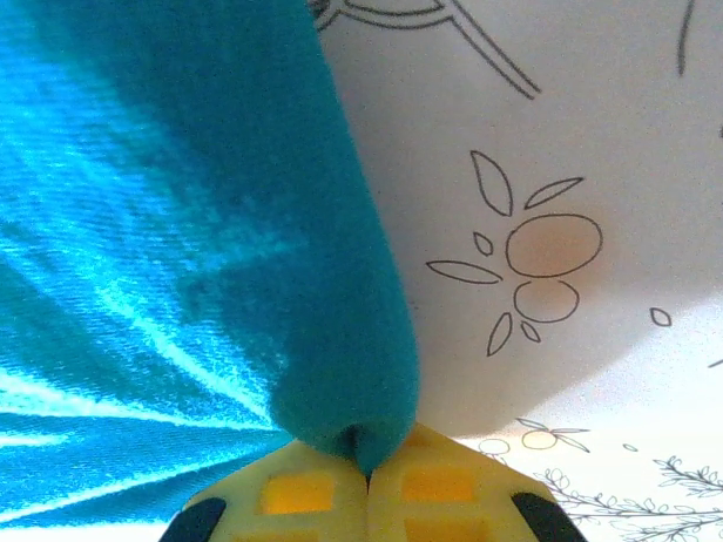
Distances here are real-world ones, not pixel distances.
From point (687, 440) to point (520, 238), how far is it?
0.187 ft

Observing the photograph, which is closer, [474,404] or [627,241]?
[627,241]

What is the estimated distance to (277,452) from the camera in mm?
76

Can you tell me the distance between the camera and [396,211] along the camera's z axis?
0.064 meters

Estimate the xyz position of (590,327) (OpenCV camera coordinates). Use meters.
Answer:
(0.036, 0.009, 0.072)

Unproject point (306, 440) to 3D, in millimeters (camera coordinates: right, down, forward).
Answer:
(-10, 30, 80)

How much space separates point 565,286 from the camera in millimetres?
68

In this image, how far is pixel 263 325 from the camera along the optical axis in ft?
0.231

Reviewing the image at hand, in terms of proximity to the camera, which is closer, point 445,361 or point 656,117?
point 656,117

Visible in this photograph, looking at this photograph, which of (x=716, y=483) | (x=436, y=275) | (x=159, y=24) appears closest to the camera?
(x=159, y=24)

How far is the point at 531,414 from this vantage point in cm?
8.6

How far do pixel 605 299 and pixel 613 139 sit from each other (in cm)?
2.5

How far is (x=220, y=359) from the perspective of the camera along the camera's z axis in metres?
0.075

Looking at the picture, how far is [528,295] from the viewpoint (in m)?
0.069

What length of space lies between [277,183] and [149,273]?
2.5 centimetres

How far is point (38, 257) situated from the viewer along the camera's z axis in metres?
0.070

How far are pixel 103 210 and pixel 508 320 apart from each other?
62 mm

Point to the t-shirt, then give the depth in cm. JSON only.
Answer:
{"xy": [160, 223], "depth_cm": 6.2}
